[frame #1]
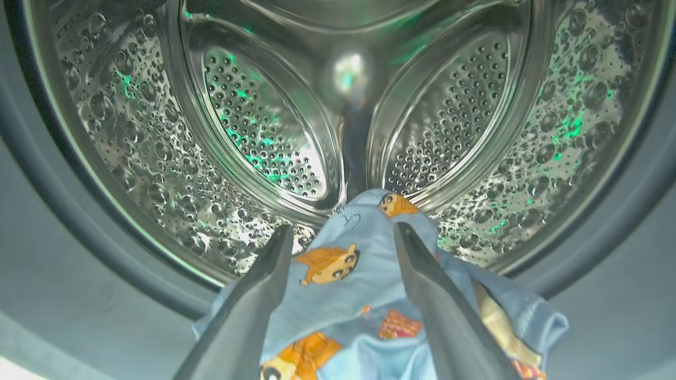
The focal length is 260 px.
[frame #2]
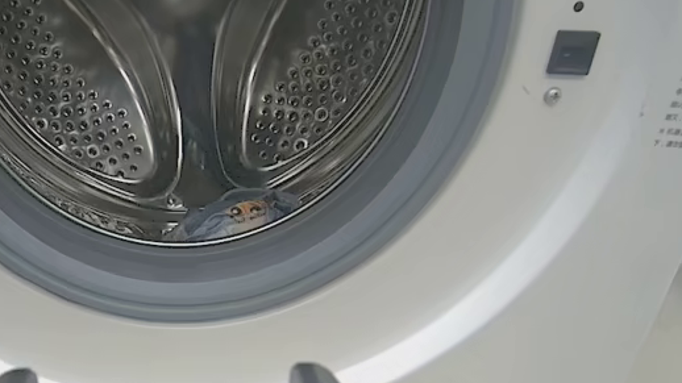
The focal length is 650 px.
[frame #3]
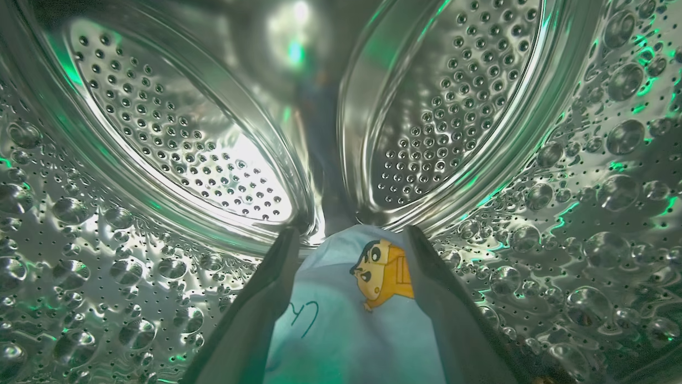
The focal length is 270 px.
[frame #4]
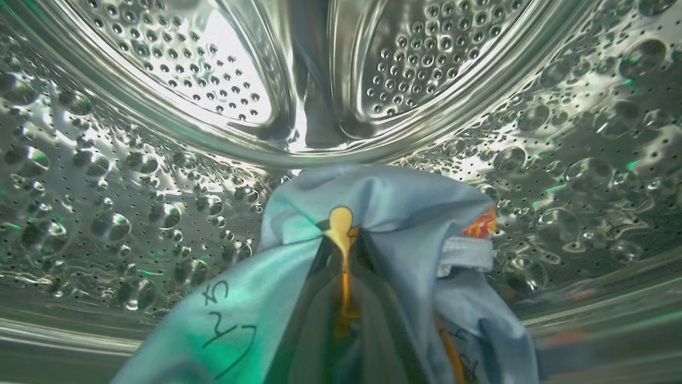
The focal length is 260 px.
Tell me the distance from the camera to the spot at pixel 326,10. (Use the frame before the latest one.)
20.7 cm.

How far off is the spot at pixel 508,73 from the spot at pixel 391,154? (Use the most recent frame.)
12.6 cm.

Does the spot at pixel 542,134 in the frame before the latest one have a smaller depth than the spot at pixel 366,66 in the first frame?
Yes.

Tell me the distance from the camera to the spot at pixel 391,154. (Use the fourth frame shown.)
28.8 cm.

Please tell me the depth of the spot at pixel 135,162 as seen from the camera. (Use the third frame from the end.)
68.7 cm.

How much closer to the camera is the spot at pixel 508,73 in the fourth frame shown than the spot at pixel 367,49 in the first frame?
9.2 cm.

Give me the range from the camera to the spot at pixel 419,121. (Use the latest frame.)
27.1 cm.

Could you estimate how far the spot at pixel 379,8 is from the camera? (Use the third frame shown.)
21.0 cm.

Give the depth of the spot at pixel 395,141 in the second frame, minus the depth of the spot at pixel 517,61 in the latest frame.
19.0 cm.

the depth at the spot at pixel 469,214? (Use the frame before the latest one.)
26.5 cm.

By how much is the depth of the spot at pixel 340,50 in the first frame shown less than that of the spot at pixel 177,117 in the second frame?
37.0 cm.

